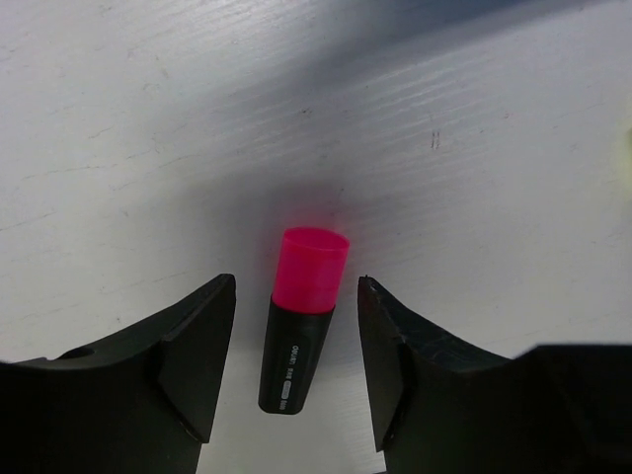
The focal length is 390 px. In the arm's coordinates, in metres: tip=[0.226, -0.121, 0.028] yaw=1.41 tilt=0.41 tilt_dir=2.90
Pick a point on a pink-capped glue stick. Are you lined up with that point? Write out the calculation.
Pink-capped glue stick: pixel (312, 259)
Spot straight below the gripper: (294, 279)
Gap right in the picture ≈ 0.007 m
Gap up in the picture ≈ 0.009 m
Picture right, in the arm's axes = (cos(yaw), sin(yaw)) = (cos(1.41), sin(1.41)) = (0.160, 0.987)
Picture up, in the arm's axes = (-sin(yaw), cos(yaw)) = (-0.987, 0.160)
Move = gap right × picture right + gap up × picture up = 0.007 × (0.160, 0.987) + 0.009 × (-0.987, 0.160) = (-0.008, 0.008) m
Goal = tip + move = (0.226, -0.121) + (-0.008, 0.008) = (0.218, -0.113) m
Distance to move = √((-0.008)² + 0.008²) = 0.011 m
Lined up (within 0.02 m)? 0.011 < 0.02, so yes
